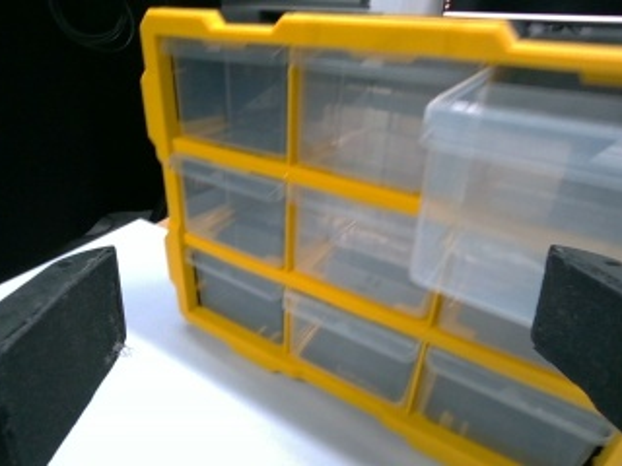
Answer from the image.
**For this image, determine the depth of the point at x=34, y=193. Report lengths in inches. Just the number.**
52.4

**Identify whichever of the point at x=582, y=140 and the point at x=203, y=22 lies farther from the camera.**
point at x=203, y=22

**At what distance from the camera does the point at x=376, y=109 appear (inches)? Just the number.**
10.3

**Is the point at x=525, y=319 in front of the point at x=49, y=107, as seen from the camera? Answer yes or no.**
yes

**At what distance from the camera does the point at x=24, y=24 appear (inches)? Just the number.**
45.6

